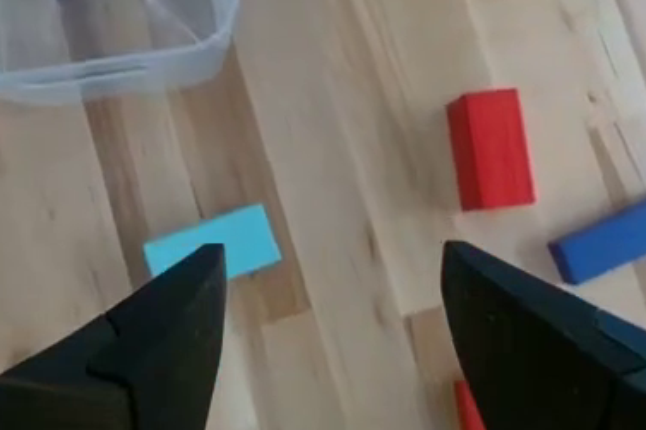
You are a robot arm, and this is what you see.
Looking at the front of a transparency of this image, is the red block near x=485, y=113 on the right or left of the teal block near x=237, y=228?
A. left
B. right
B
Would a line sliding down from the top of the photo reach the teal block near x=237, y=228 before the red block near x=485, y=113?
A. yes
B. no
B
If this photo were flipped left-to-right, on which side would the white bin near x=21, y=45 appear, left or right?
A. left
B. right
B
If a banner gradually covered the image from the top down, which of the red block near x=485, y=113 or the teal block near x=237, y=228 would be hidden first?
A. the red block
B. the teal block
A
